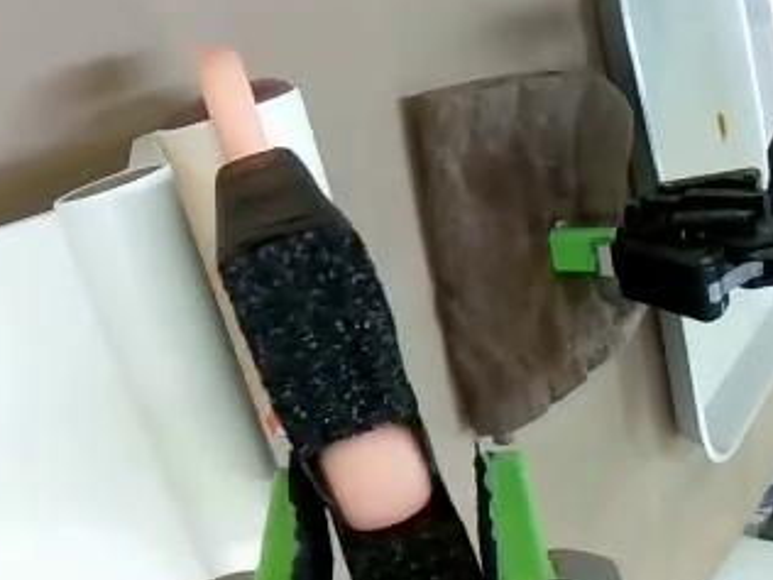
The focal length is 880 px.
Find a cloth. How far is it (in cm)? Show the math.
Position in the image: (519, 155)
Edge pixels: (513, 78), (561, 397)
Size in the image = sqrt((561 - 513)^2 + (397 - 78)^2) = 323 px
Actual size ≈ 16.0 cm
Distance = focal length * actual size / size in the image = 880 * 16.0 / 323 = 43.6 cm
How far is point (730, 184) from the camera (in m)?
0.373
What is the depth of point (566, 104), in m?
0.438
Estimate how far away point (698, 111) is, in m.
0.617
